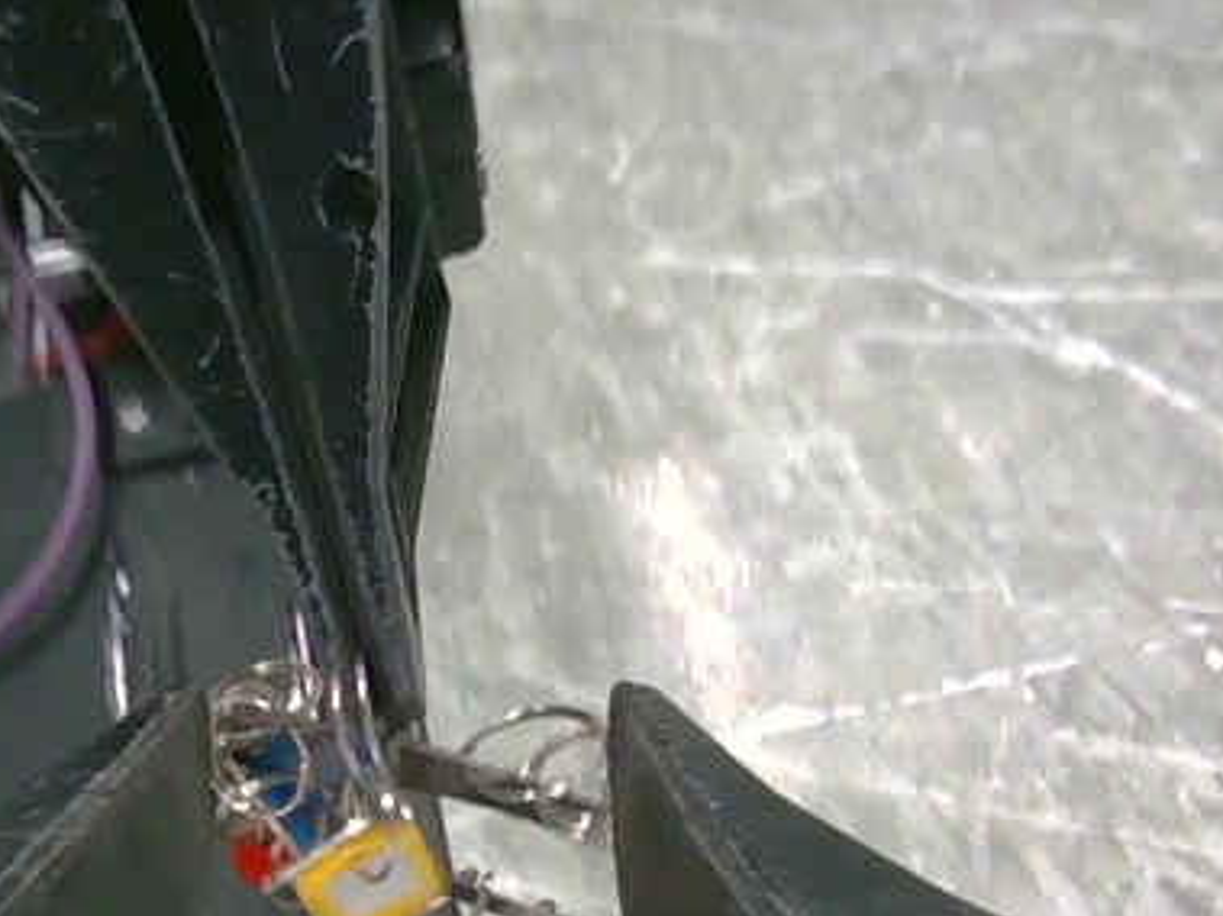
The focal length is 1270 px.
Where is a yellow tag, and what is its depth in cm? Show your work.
Pixel: (379, 882)
Opposite edges: (315, 915), (431, 851)
Apparent span = √((431 − 315)² + (915 − 851)²) = 132 px
Actual span ≈ 2.2 cm
Distance = focal length × actual span / apparent span = 1270 × 2.2 / 132 = 21.2 cm
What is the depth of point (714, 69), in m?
0.55
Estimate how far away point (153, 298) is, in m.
0.17
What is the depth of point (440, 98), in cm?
19.2
